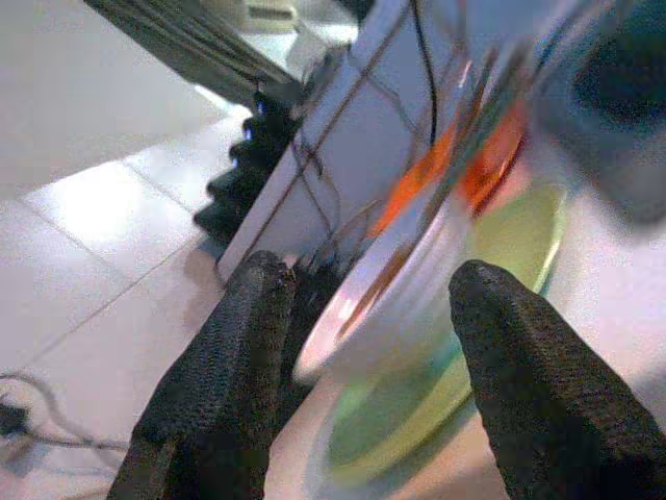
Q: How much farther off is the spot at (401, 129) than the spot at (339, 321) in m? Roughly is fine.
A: 0.29 m.
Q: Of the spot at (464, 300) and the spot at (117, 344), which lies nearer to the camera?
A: The spot at (464, 300).
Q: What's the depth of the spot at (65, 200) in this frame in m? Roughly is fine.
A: 0.86 m.
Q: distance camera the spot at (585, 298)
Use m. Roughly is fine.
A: 0.19 m.
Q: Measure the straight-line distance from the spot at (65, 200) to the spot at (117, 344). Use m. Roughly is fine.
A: 0.35 m.
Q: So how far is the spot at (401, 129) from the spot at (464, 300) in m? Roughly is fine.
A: 0.57 m.
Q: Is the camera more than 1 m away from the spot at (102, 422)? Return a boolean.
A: False
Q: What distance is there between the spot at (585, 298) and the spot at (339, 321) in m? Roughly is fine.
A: 0.19 m.
